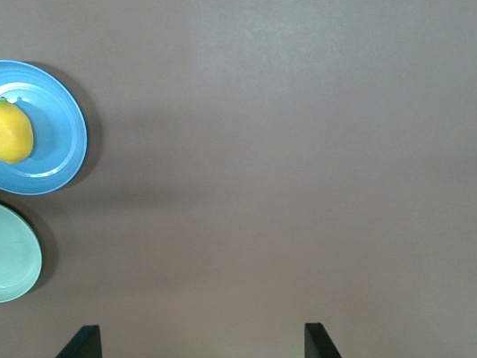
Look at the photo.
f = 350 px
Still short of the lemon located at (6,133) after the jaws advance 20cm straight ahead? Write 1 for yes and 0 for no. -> 1
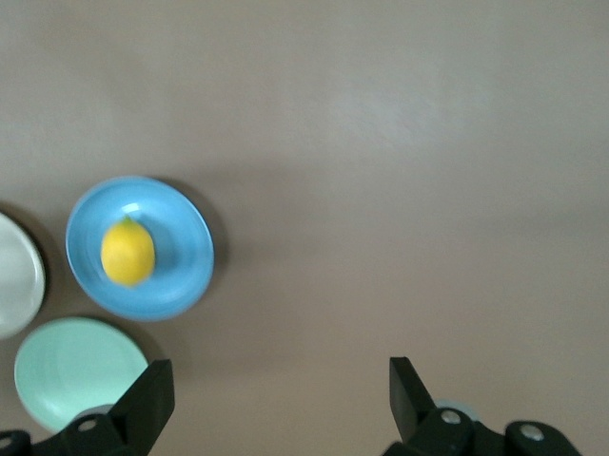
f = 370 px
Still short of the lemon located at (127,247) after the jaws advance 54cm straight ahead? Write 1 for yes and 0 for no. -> 0
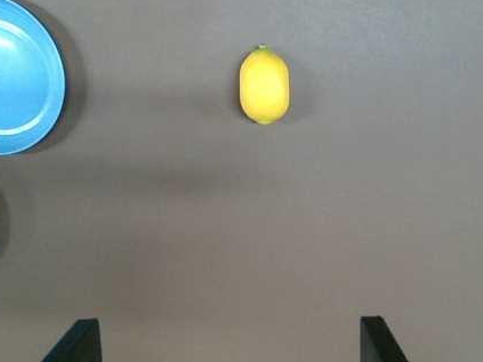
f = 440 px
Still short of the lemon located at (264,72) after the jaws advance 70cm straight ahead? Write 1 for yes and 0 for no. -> 0
